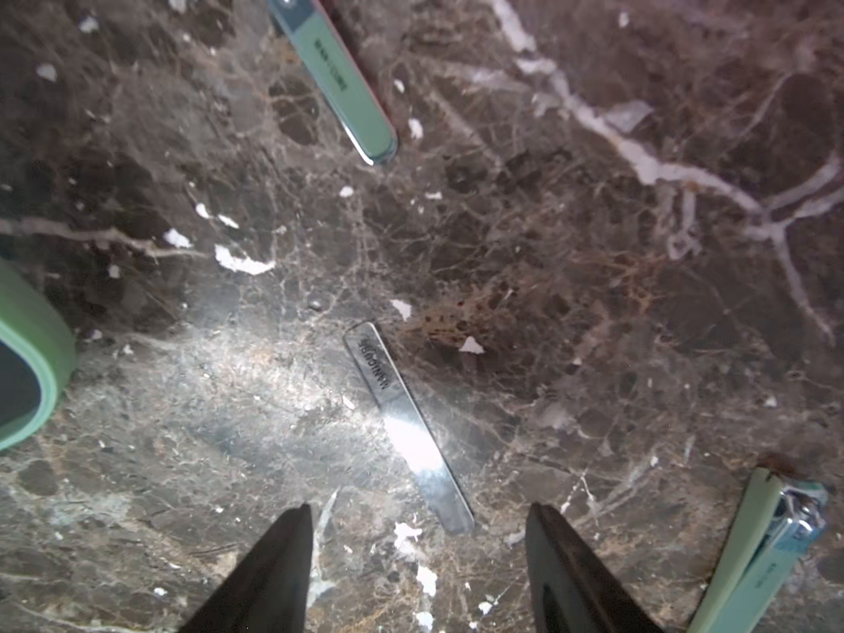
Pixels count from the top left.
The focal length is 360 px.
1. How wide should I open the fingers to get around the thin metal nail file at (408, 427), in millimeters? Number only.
16
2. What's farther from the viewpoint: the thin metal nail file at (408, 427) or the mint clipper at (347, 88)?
thin metal nail file
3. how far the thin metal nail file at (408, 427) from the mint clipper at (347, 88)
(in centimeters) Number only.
11
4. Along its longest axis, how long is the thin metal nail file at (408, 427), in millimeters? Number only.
91
